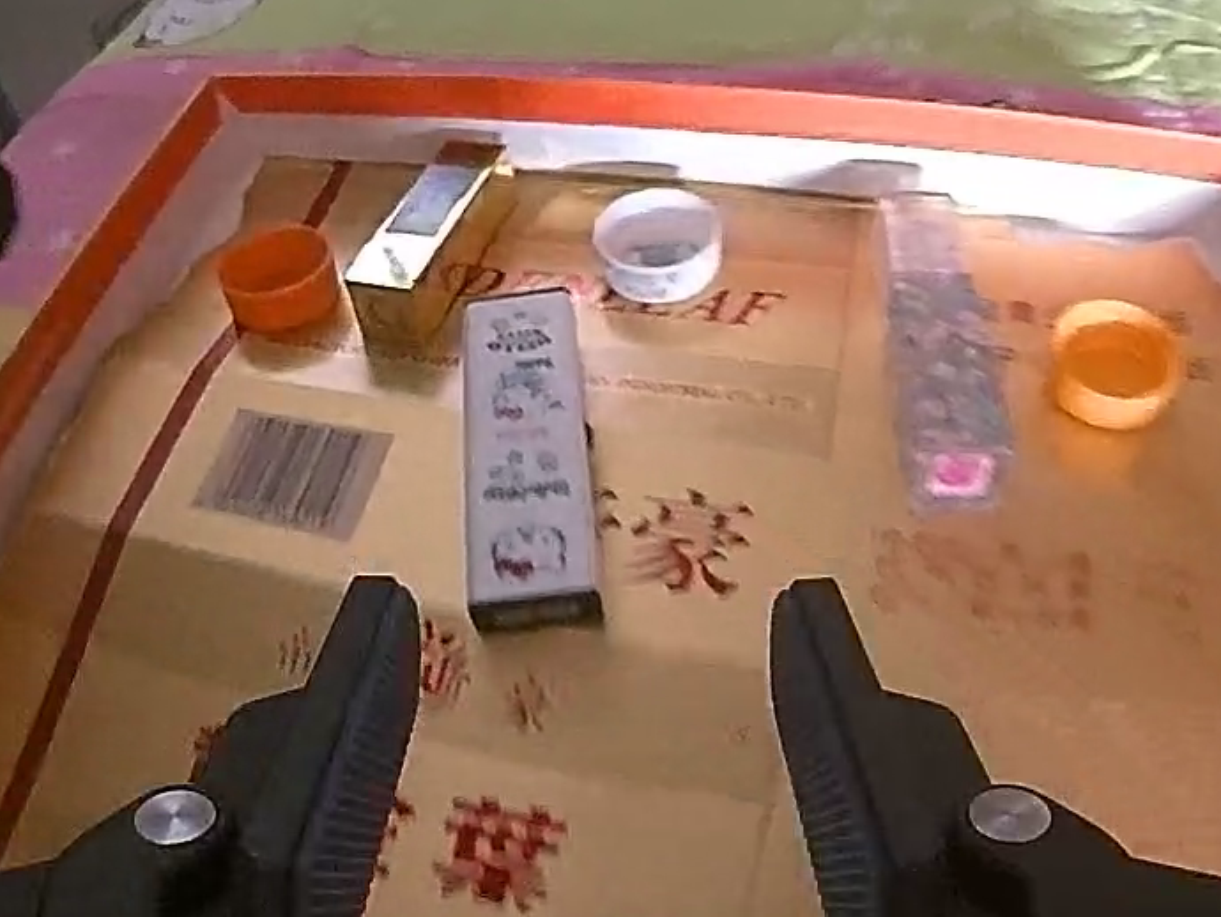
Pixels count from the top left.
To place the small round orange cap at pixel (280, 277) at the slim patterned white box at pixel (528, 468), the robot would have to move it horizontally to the right in the image.
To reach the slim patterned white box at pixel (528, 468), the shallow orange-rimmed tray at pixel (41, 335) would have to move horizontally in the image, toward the right.
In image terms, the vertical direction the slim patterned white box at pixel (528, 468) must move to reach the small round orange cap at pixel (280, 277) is up.
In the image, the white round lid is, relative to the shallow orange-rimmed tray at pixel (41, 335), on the right.
